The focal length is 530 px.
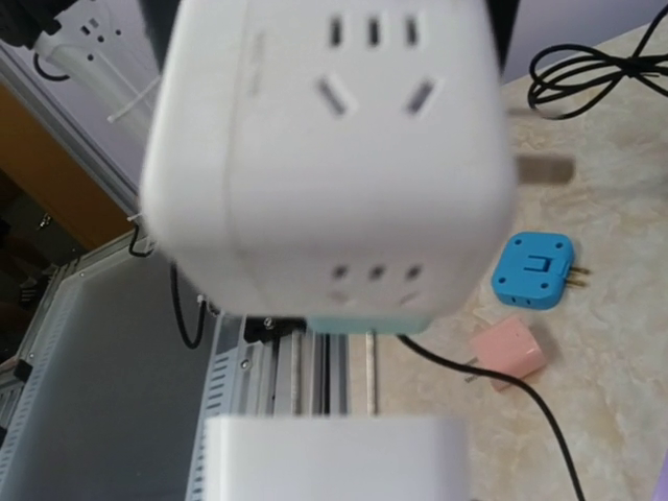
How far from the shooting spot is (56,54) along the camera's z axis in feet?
1.30

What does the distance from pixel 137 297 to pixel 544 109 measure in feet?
1.90

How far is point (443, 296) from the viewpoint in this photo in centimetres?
10.0

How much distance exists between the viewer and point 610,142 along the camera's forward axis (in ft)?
1.54

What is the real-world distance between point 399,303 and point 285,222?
37 millimetres

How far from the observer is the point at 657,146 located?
434 millimetres

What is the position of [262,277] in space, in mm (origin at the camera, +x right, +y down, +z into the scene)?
(-11, 5, 91)

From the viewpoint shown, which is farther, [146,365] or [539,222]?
[146,365]

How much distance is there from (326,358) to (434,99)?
41.5 centimetres

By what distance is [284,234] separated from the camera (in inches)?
3.05

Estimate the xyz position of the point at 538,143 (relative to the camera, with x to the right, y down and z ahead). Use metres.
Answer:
(0.215, -0.110, 0.520)

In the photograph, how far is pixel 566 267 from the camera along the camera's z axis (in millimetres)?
392

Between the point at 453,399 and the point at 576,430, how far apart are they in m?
0.09

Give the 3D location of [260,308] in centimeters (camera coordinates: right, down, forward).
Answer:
(-1.5, 1.2, 11.2)

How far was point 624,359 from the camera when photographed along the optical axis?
1.090ft

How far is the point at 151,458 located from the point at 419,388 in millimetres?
280

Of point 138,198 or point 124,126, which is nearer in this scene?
point 124,126

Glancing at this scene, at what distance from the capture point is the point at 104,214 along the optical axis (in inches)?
63.64

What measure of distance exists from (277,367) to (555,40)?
52.4 cm

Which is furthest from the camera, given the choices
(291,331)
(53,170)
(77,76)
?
(53,170)

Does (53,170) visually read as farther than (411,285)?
Yes

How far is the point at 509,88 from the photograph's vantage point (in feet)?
2.00

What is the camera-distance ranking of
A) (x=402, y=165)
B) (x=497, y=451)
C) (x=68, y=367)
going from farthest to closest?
(x=68, y=367) → (x=497, y=451) → (x=402, y=165)
